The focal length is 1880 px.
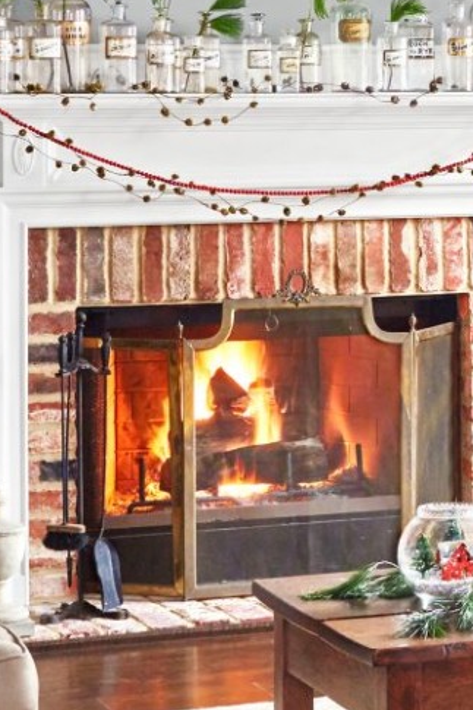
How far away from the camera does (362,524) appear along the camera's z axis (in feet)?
18.3

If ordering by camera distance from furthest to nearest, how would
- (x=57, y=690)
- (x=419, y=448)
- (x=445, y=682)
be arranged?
(x=419, y=448) > (x=57, y=690) > (x=445, y=682)

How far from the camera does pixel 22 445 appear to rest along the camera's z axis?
5096 mm

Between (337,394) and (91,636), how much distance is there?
1012mm

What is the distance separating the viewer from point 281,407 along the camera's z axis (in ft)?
18.0

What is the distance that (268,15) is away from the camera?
5161mm

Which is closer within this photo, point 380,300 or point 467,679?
point 467,679

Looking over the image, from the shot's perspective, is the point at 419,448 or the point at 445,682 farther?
the point at 419,448

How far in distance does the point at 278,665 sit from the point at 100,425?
5.89ft

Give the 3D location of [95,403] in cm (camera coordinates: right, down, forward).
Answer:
(-39, 13, 526)

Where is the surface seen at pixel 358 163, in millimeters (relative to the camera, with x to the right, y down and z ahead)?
(340, -536, 5246)

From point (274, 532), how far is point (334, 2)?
1.53m

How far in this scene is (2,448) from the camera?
5059mm

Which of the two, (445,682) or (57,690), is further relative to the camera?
(57,690)

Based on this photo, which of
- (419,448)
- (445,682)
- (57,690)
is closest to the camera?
(445,682)

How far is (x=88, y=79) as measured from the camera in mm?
5001

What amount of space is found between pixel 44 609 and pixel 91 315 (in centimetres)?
81

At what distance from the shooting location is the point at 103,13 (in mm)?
5054

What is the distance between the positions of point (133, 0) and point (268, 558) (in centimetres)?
164

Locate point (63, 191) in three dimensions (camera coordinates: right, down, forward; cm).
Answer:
(-46, -44, 503)

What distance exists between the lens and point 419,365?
5507 millimetres

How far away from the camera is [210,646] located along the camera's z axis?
507 cm

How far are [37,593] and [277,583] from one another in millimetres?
1733
